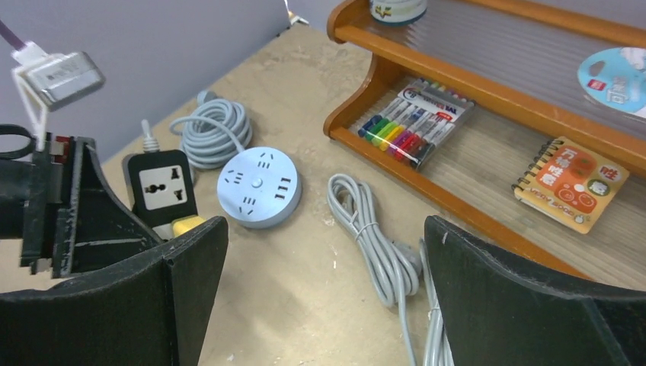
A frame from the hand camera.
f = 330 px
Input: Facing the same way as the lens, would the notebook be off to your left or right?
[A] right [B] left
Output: [A]
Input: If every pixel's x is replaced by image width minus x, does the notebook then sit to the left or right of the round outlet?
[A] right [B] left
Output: [B]
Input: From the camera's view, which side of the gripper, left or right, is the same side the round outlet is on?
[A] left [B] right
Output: [A]
